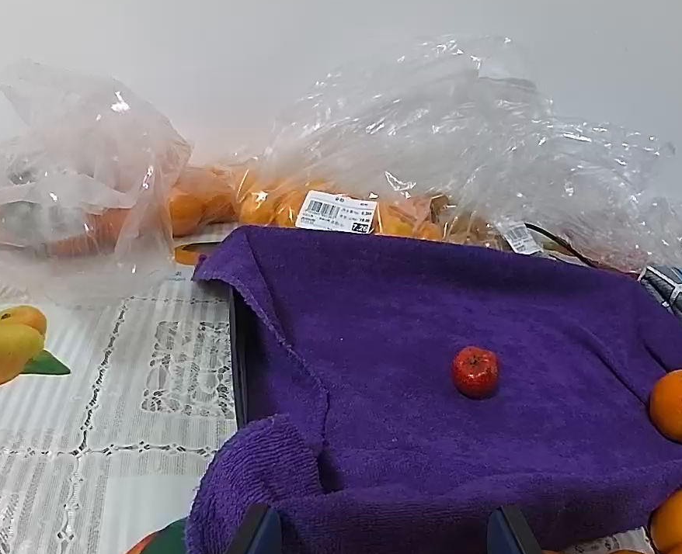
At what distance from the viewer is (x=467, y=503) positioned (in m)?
0.128

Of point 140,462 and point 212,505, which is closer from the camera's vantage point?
point 212,505

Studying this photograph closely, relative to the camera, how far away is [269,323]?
21.1cm

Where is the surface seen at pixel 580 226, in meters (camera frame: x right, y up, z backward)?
(0.228, 0.059, -0.423)

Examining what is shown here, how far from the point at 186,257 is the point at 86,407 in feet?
0.492

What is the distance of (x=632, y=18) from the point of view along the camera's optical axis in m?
0.429

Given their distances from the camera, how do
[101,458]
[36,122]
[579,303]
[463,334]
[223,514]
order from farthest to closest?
[579,303] → [463,334] → [36,122] → [101,458] → [223,514]

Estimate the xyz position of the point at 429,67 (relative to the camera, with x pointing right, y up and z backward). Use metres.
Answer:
(0.079, 0.210, -0.432)

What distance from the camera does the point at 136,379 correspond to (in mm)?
206

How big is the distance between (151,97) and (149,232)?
0.228m

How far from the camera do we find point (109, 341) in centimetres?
22.9

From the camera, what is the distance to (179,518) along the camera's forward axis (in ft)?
0.475

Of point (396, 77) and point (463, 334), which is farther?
point (396, 77)

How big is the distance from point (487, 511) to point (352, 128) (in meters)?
0.366

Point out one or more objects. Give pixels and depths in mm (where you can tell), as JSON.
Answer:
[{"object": "purple towel", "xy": [471, 443], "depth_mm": 197}, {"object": "price label", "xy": [336, 214], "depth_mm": 375}, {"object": "lace tablecloth", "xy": [3, 475]}, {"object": "small red fruit", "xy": [476, 373], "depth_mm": 219}]

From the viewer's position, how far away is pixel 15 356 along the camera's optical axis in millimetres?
205

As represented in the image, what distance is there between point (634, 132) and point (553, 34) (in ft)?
0.543

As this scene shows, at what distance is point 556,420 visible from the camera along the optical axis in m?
0.221
